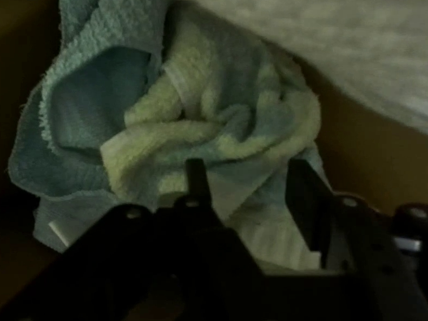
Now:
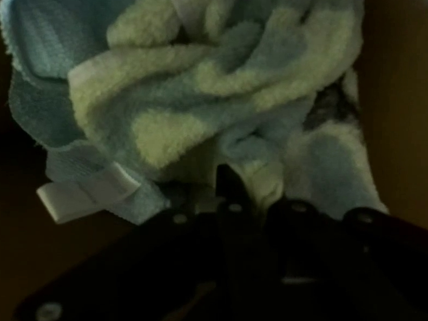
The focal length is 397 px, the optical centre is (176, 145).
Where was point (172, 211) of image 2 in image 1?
on the gripper
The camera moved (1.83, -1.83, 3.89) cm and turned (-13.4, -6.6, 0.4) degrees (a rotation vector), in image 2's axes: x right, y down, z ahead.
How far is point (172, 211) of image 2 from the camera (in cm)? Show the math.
Match in image 1: it moves with the camera, so can't triangulate
Depth by eye ≈ 12.1 cm
